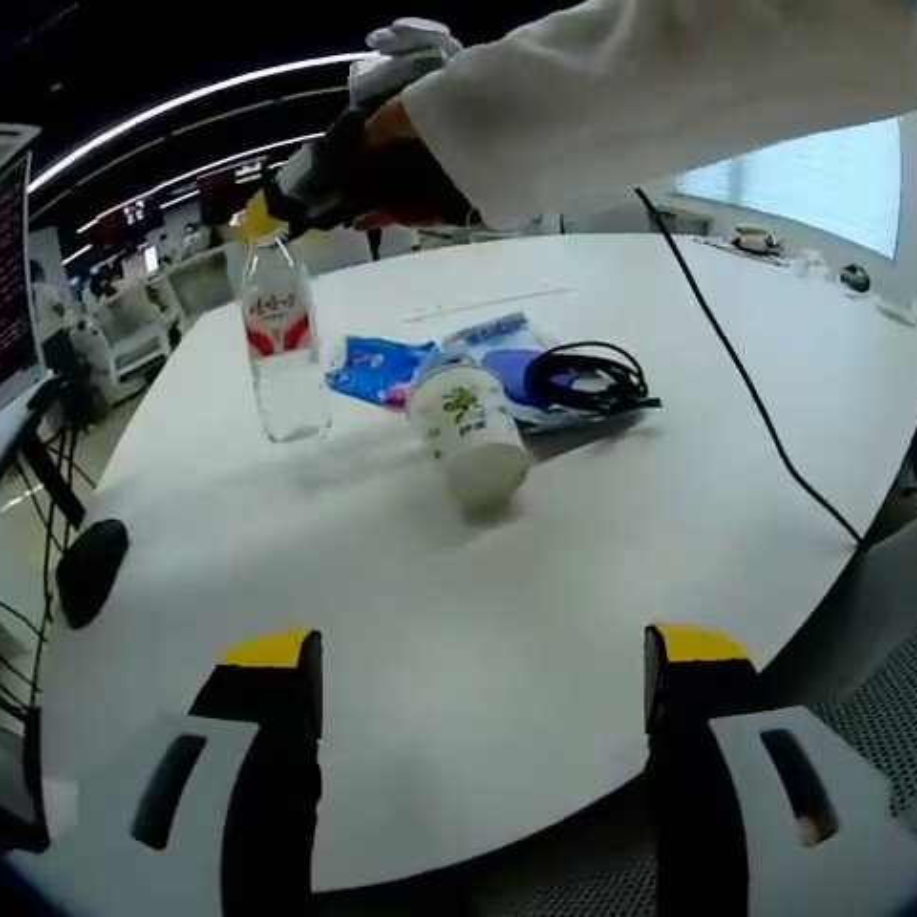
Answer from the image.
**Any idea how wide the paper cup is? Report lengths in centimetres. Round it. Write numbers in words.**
five centimetres

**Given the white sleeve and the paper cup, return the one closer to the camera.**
the white sleeve

